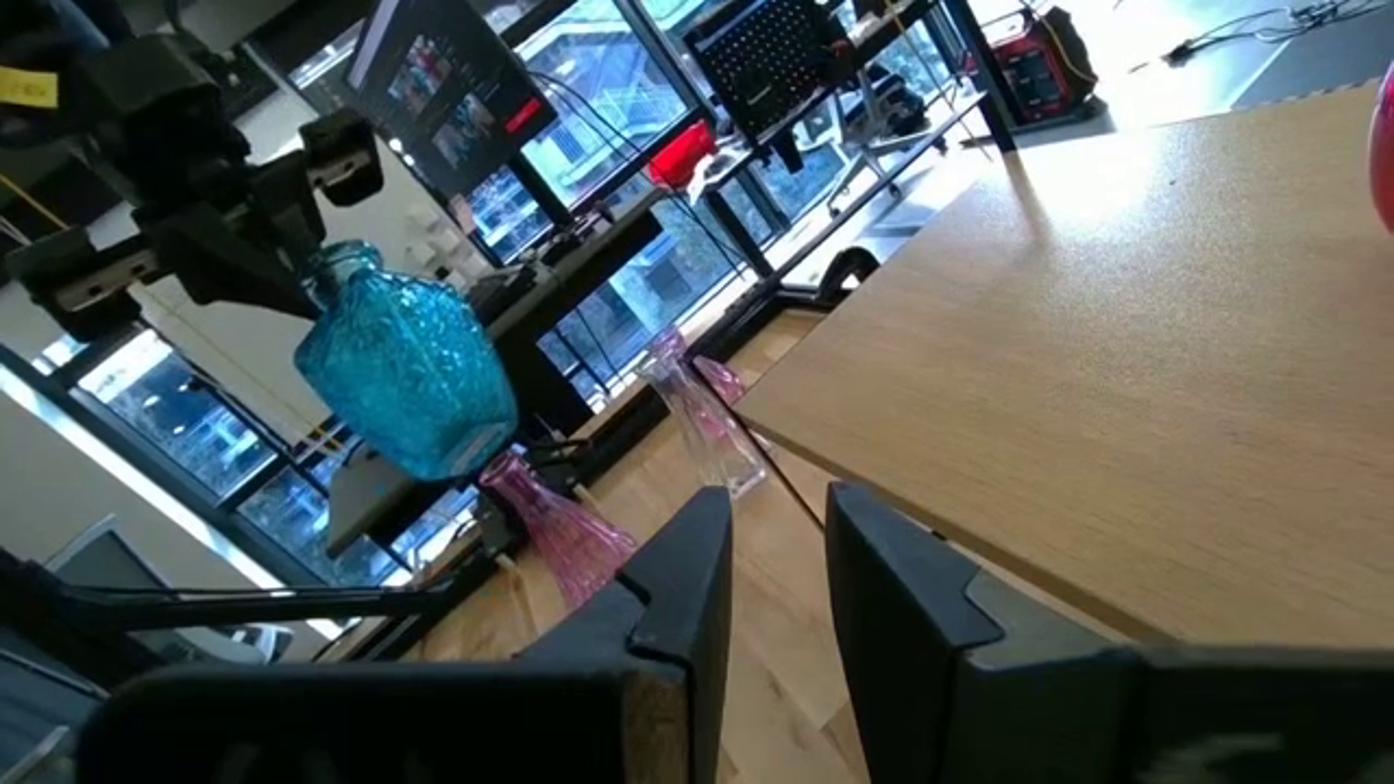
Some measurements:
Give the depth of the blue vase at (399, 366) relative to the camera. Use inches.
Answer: I'd estimate 13.2 in.
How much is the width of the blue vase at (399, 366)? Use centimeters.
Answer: Maybe 8.5 cm.
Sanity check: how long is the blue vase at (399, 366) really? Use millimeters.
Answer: Around 135 mm long.
